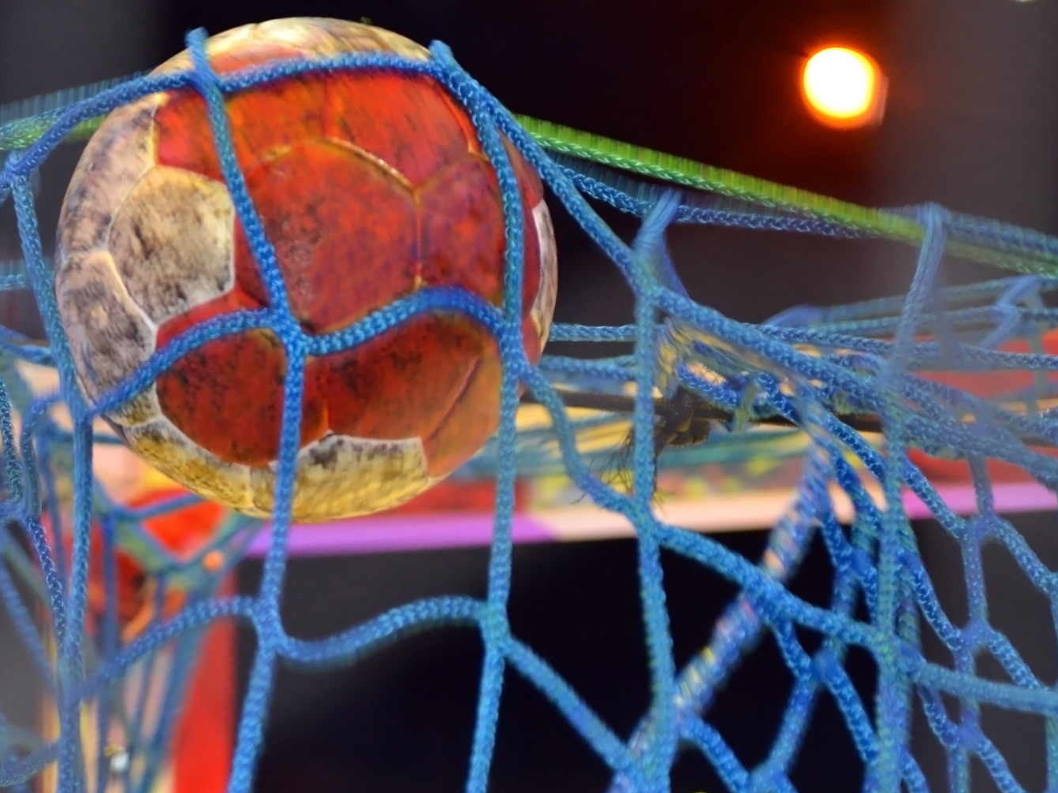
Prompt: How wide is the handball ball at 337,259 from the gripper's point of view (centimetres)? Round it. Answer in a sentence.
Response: For the handball ball at 337,259, the width is 19cm.

